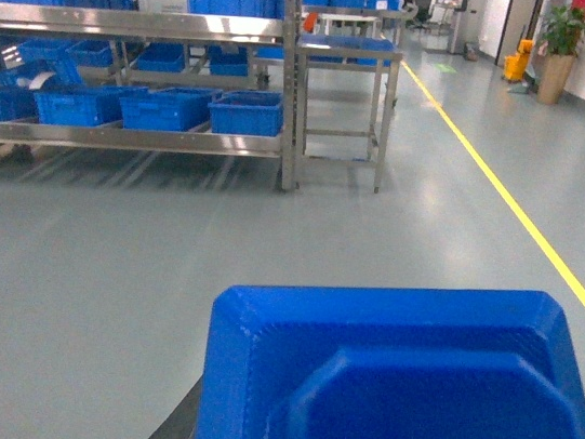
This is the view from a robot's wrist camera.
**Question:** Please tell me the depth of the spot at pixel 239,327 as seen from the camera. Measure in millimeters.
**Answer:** 70 mm.

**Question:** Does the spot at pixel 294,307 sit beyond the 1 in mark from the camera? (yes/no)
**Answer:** yes

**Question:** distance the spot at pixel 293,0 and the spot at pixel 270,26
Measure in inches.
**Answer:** Close to 7.6 in.

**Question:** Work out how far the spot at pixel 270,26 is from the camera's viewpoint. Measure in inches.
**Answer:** The spot at pixel 270,26 sits about 79.7 in away.

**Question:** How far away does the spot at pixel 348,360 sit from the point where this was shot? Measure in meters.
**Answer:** Looks like 0.056 m.

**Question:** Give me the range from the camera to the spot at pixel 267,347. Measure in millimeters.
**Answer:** I'd estimate 67 mm.

